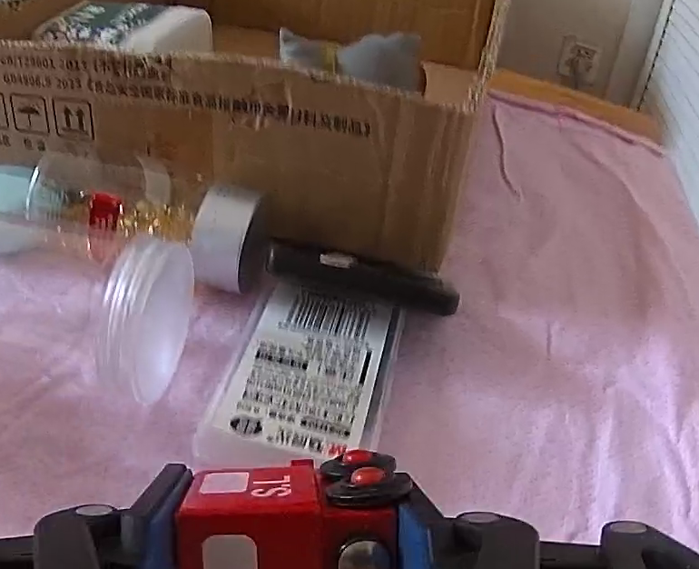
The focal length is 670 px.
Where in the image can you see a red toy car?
(249, 550)

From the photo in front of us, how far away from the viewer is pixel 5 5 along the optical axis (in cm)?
30.1

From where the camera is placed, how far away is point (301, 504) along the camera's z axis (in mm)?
110

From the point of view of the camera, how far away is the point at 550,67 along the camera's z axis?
1315 millimetres

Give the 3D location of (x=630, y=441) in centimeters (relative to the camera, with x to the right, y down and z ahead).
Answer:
(10.2, 5.4, 22.4)

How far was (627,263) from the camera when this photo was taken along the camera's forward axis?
310mm

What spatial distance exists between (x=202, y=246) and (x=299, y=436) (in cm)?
7.8

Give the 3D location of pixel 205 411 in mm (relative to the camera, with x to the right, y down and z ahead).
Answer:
(-44, 38, 200)

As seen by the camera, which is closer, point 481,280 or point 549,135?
point 481,280

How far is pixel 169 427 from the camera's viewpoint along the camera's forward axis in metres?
0.205

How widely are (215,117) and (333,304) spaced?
84 mm

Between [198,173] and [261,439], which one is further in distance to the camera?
[198,173]

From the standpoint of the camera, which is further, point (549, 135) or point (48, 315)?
point (549, 135)

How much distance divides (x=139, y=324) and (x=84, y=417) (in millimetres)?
41

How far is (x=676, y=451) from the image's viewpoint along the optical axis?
219 millimetres

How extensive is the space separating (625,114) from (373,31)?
7.81 inches

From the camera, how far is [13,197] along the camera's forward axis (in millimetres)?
256

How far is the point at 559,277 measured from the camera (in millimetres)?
295
